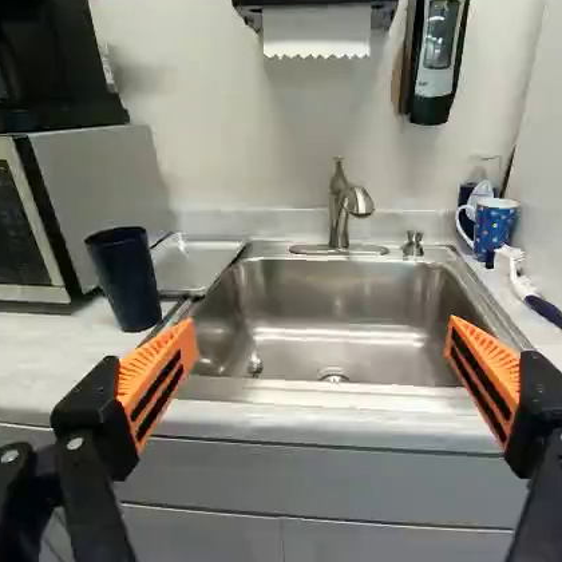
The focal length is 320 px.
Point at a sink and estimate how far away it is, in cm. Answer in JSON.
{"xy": [400, 323], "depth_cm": 83.2}
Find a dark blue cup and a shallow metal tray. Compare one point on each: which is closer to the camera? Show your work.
Dark blue cup: pixel (126, 278), depth ≈ 51.7 cm
Shallow metal tray: pixel (192, 265), depth ≈ 78.1 cm
Depths: 51.7 < 78.1
Closer to the camera: dark blue cup
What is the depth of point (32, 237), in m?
0.53
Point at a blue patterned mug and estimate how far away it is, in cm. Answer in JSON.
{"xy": [495, 229], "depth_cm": 73.0}
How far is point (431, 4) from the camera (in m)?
0.63
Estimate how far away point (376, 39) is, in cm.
74.5
